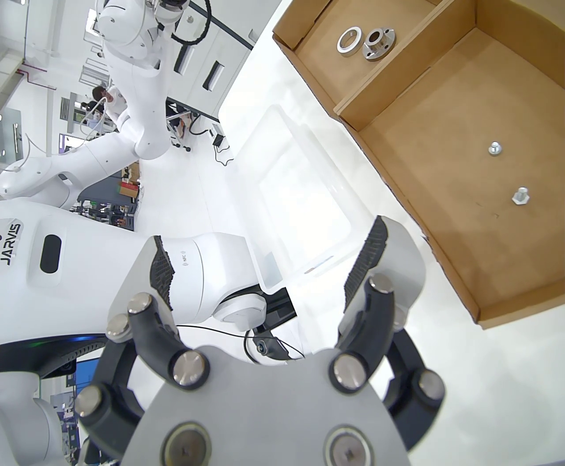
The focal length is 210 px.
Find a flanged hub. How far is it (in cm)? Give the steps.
Pixel: (379, 43)
Edge pixels: (365, 58), (390, 28)
Size in the image = √((390 − 365)² + (58 − 28)²) = 39 px
Real size ≈ 5.8 cm
Depth = focal length × real size ÷ size in the image = 210 × 5.8 ÷ 39 = 31.2 cm
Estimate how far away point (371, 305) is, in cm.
6.8
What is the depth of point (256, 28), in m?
0.810
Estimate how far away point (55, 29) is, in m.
3.458
